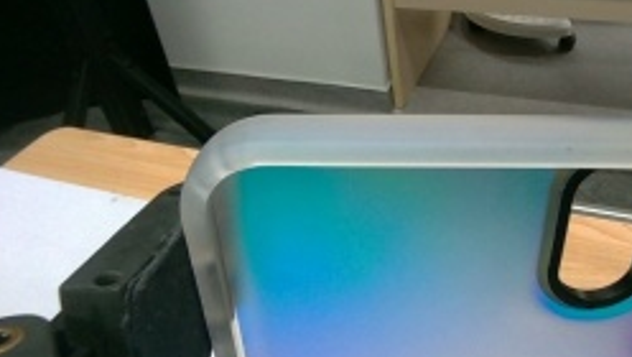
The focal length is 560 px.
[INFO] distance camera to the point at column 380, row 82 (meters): 1.6
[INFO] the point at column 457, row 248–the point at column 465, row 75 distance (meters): 1.8
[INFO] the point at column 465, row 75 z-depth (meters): 1.7
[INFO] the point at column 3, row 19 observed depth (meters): 1.5
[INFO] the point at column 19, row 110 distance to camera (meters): 1.6
